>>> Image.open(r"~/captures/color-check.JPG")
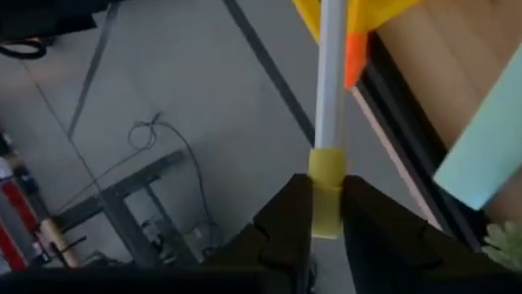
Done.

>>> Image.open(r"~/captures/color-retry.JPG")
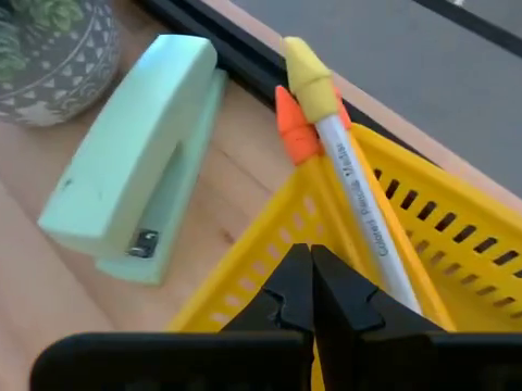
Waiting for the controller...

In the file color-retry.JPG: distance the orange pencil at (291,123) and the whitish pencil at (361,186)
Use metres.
0.03 metres
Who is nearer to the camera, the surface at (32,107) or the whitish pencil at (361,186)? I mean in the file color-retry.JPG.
the whitish pencil at (361,186)
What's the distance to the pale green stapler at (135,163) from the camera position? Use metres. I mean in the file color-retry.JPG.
0.14 metres
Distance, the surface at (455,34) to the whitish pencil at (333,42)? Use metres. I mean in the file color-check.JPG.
0.12 metres
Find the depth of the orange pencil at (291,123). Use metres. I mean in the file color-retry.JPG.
0.11 metres
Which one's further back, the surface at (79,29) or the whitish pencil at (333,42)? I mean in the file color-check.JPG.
the surface at (79,29)
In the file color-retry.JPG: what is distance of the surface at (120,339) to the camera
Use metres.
0.04 metres
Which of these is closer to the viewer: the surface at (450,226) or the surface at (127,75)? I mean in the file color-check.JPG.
the surface at (450,226)
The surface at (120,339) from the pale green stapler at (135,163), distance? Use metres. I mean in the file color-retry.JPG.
0.11 metres
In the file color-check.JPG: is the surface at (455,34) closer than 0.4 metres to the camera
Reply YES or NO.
YES
